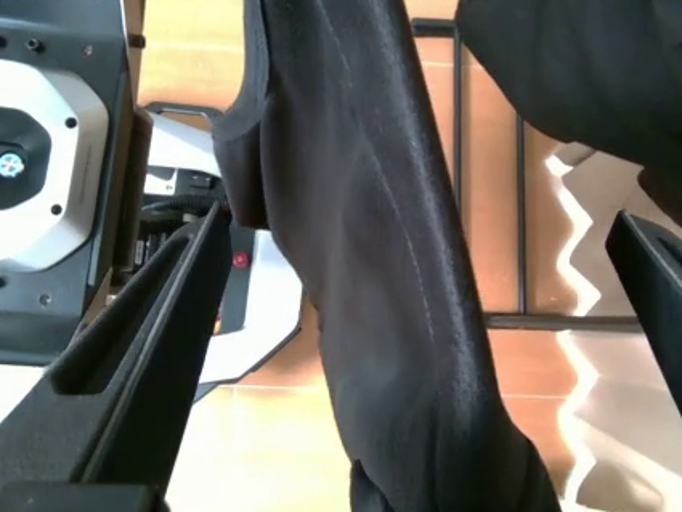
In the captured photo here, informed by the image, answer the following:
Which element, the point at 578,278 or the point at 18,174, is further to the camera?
the point at 578,278

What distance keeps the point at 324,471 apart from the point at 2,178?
3.351 feet

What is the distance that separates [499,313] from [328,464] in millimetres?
542

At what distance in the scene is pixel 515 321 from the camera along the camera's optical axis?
1237mm

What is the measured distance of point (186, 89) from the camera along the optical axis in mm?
1232

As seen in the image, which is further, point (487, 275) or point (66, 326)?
point (487, 275)

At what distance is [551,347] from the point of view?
1.242 meters

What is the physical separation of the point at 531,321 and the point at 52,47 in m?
1.124

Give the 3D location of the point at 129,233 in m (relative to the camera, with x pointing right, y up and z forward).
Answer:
(-0.183, 0.020, 0.464)

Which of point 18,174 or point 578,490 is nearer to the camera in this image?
point 18,174

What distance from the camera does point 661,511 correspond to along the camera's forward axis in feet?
3.011

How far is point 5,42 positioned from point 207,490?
3.567ft

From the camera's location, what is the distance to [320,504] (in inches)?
47.25

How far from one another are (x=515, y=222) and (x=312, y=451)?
2.415 ft

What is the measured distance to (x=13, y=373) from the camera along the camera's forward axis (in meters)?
0.340

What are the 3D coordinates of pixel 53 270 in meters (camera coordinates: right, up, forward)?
(-0.201, -0.010, 0.377)

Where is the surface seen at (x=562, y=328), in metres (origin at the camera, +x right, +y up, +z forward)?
(0.542, -0.176, 1.226)

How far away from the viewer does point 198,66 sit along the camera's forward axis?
1236 millimetres

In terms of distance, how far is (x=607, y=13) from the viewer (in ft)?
1.553

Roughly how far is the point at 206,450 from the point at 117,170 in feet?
3.228

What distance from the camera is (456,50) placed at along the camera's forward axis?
1261 millimetres
